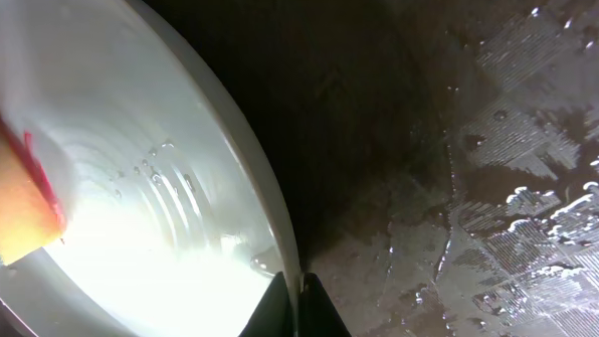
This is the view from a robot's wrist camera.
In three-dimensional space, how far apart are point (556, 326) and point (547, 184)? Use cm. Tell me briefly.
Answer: The estimated distance from point (547, 184) to point (556, 326) is 3.9 cm.
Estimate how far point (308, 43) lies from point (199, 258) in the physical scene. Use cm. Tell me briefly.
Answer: The 3D distance between point (199, 258) and point (308, 43) comes to 8.5 cm.
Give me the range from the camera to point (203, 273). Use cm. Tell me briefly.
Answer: Point (203, 273) appears at a camera distance of 12.2 cm.
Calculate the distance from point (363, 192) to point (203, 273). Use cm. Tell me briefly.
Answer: In the real scene, point (363, 192) and point (203, 273) are separated by 7.2 cm, point to point.
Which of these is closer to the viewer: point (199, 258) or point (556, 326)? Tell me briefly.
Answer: Between point (199, 258) and point (556, 326), the one closer to the camera is point (556, 326).
